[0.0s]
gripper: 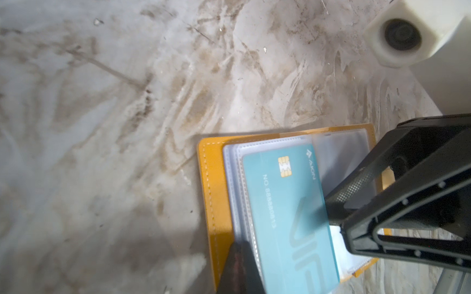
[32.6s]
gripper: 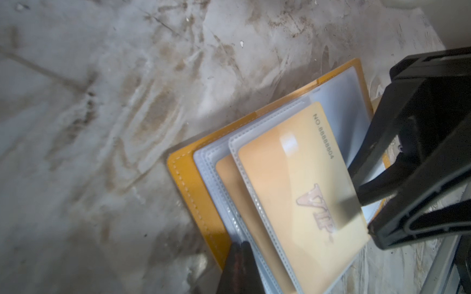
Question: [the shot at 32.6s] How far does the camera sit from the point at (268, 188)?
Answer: Relative to the camera, the point at (268, 188) sits at a depth of 8.6 centimeters.

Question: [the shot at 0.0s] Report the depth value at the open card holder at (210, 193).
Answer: The open card holder at (210, 193) appears at a camera distance of 9.5 centimeters.

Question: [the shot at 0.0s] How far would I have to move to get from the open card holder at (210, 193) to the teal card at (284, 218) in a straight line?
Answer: The distance from the open card holder at (210, 193) to the teal card at (284, 218) is 4.4 centimeters.

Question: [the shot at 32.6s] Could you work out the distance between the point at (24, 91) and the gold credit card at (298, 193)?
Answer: A straight line from the point at (24, 91) to the gold credit card at (298, 193) would be 12.0 centimeters long.

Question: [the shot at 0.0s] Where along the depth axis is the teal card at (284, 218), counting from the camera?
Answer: The teal card at (284, 218) appears at a camera distance of 10.2 centimeters.

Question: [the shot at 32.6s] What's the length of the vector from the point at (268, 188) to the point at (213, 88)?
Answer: The distance separating the point at (268, 188) and the point at (213, 88) is roughly 6.3 centimeters.

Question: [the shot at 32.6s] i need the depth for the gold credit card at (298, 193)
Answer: The photo places the gold credit card at (298, 193) at a depth of 9.0 centimeters.

